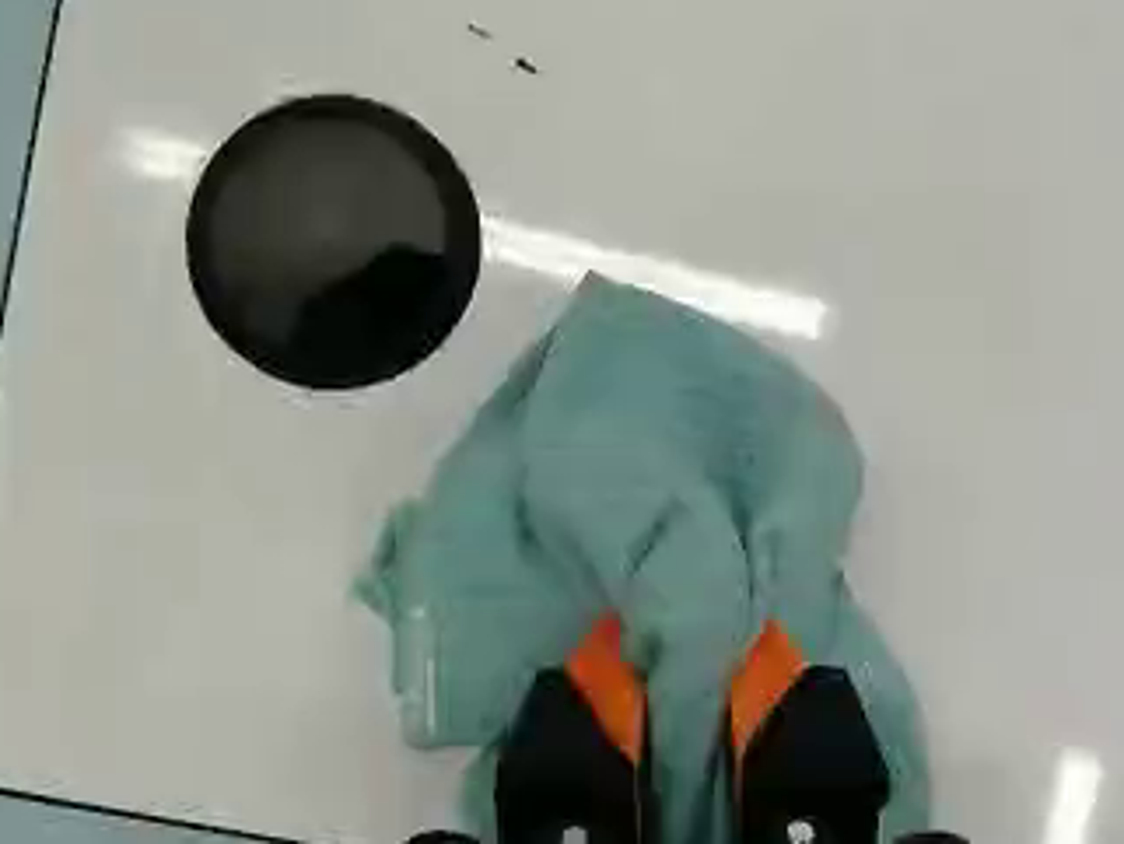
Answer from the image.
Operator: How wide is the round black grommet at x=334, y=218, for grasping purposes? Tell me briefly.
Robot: About 90 millimetres, judging by the image.
